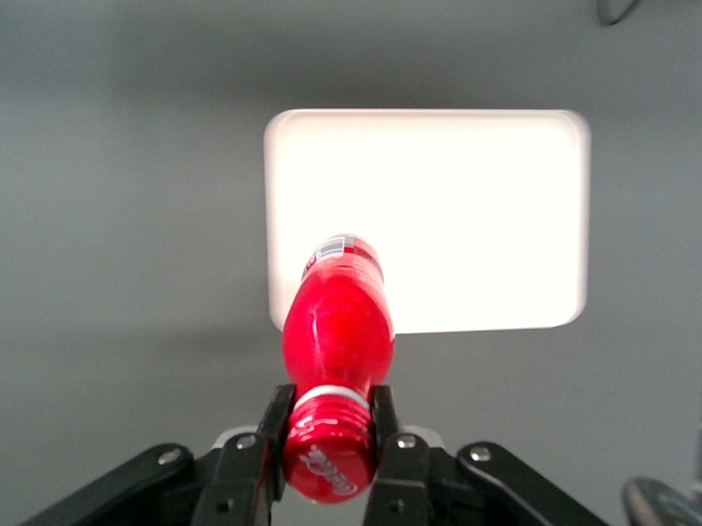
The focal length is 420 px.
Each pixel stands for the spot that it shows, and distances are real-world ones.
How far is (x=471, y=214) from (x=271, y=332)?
28.3cm

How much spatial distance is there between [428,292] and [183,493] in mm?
458

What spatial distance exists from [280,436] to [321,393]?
1.7cm

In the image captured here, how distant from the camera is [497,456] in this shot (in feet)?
0.324

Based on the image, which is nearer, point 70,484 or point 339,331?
point 339,331

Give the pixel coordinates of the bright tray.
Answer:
[483, 219]

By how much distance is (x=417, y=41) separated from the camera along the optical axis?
494 mm

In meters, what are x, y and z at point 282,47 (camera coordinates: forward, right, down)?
(0.482, -0.084, -0.248)

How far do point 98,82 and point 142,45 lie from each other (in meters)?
0.064

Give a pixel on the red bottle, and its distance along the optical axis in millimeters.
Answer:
(338, 330), 159 millimeters

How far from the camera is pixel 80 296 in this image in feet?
1.599

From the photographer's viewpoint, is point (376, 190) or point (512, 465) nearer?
point (512, 465)

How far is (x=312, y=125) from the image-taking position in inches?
19.38

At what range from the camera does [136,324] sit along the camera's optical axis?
1.627ft

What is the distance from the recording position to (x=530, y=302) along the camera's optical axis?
21.16 inches

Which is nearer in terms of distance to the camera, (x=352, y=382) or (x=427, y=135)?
(x=352, y=382)

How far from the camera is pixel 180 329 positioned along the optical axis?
1.644 ft

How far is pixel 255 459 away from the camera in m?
0.106

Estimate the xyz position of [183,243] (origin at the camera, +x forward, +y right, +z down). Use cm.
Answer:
(49.2, -20.1, -2.3)
